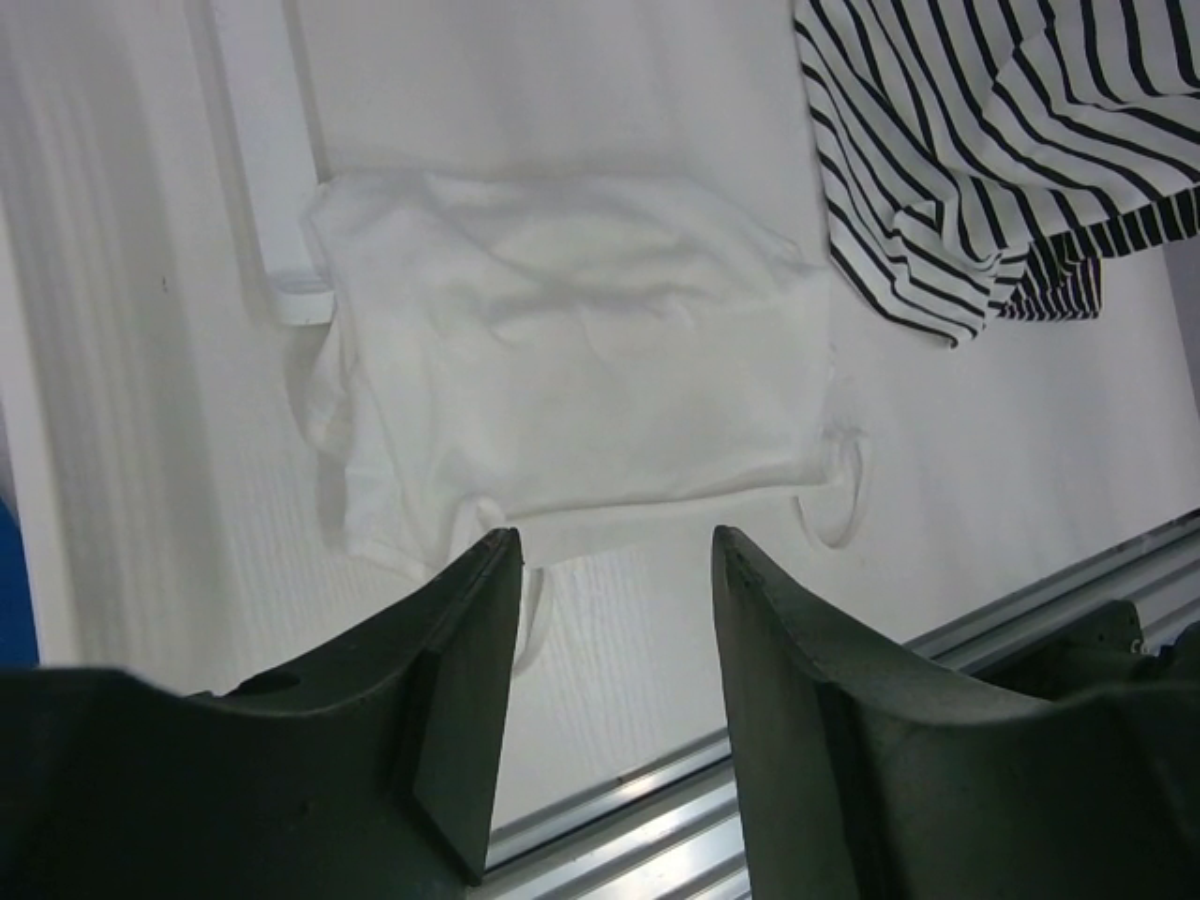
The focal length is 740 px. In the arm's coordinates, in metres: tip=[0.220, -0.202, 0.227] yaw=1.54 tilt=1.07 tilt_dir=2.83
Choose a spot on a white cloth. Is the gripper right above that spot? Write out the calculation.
White cloth: at (572, 360)
Spot straight below the gripper: (417, 547)
Error right in the image ≈ 0.071 m
Error up in the image ≈ 0.092 m
Image right, in the arm's axes = (cos(yaw), sin(yaw)) = (cos(1.54), sin(1.54)) = (0.031, 1.000)
Image up, in the arm's axes = (-sin(yaw), cos(yaw)) = (-1.000, 0.031)
Move = error right × image right + error up × image up = 0.071 × (0.031, 1.000) + 0.092 × (-1.000, 0.031) = (-0.090, 0.074) m
Goal = tip + move = (0.220, -0.202) + (-0.090, 0.074) = (0.130, -0.128) m
Distance to move = √((-0.090)² + 0.074²) = 0.117 m
Lined up (within 0.02 m)? 0.117 ≥ 0.02, so no
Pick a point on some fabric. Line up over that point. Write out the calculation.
Fabric: at (989, 130)
Spot straight below the gripper: (417, 547)
Error right in the image ≈ 0.315 m
Error up in the image ≈ 0.245 m
Image right, in the arm's axes = (cos(yaw), sin(yaw)) = (cos(1.54), sin(1.54)) = (0.031, 1.000)
Image up, in the arm's axes = (-sin(yaw), cos(yaw)) = (-1.000, 0.031)
Move = error right × image right + error up × image up = 0.315 × (0.031, 1.000) + 0.245 × (-1.000, 0.031) = (-0.235, 0.323) m
Goal = tip + move = (0.220, -0.202) + (-0.235, 0.323) = (-0.015, 0.121) m
Distance to move = √((-0.235)² + 0.323²) = 0.399 m
Lined up to begin with (within 0.02 m)? 0.399 ≥ 0.02, so no
